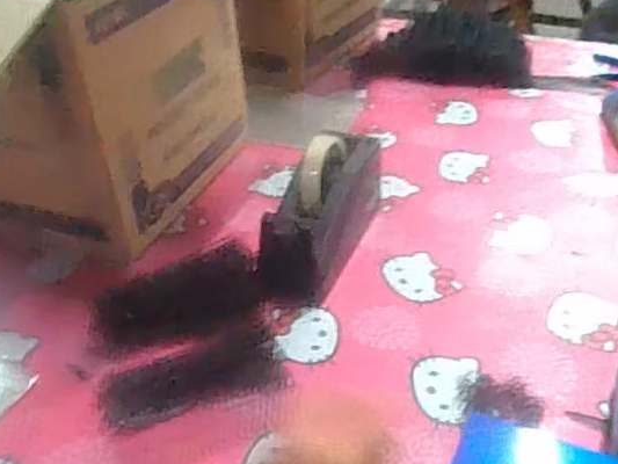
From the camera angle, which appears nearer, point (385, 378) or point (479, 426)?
point (479, 426)

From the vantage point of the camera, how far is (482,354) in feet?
2.098

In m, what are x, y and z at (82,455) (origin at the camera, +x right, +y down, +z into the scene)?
(-0.191, 0.189, 0.573)

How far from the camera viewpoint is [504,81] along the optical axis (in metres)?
1.135

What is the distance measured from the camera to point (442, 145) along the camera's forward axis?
3.213ft

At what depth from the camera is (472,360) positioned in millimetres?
632

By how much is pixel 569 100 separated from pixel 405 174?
1.077ft

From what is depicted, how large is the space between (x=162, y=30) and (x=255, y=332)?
1.145 ft

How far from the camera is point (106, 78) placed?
684 mm

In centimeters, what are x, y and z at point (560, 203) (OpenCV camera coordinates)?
(31.1, -3.5, 83.9)

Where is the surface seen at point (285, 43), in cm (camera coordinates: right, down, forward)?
(-3.6, -30.2, 111.8)

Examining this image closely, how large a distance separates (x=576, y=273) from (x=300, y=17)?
612 mm

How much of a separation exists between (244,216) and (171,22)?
0.233m

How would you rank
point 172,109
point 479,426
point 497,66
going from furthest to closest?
point 497,66 → point 172,109 → point 479,426

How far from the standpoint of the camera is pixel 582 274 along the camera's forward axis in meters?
0.726

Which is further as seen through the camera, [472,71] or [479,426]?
[472,71]

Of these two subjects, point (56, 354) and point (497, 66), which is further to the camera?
point (497, 66)

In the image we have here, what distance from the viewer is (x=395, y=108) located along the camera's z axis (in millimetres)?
1072

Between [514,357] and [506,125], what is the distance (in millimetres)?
479

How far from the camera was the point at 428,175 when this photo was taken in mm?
909

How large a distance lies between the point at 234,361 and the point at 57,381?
16.6 centimetres

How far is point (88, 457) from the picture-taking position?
571 millimetres

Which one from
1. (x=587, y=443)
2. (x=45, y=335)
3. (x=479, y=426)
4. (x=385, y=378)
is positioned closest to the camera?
(x=479, y=426)
